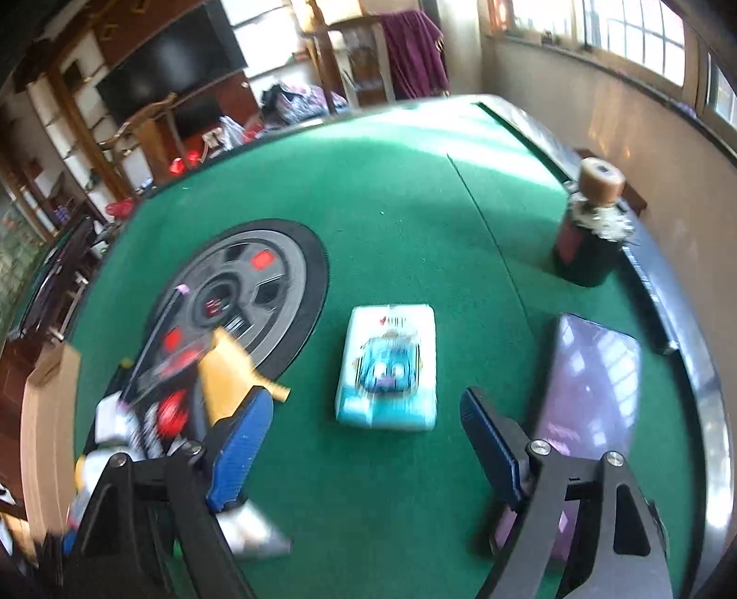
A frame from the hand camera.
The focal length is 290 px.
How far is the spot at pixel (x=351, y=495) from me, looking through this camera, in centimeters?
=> 14.0 cm
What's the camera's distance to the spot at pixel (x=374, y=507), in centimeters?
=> 13.3 cm
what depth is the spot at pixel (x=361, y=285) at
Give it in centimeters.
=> 22.9 cm
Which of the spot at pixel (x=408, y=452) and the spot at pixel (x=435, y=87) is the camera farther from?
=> the spot at pixel (x=435, y=87)
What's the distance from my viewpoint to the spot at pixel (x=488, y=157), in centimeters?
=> 31.3 cm
